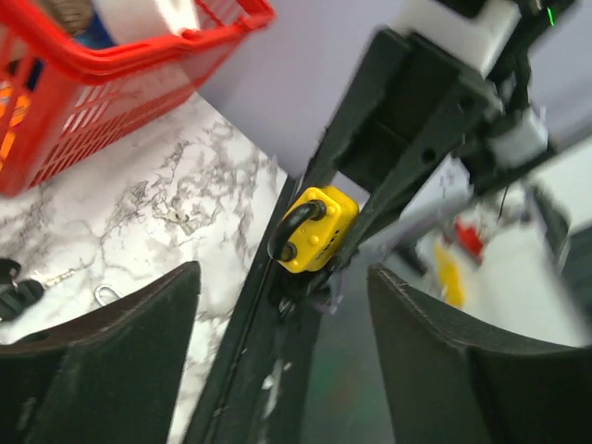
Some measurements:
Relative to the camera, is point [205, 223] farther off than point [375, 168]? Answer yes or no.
yes

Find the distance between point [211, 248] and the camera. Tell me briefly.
Measured from the camera, point [211, 248] is 0.559 meters away.

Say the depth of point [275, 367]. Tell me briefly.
In camera coordinates, point [275, 367] has a depth of 0.522 meters.

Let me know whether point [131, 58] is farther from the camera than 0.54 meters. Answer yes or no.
no

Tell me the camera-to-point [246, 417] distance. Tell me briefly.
Point [246, 417] lies at roughly 0.453 meters from the camera.

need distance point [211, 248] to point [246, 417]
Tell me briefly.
The vector from point [211, 248] to point [246, 417] has a length of 0.242 meters.

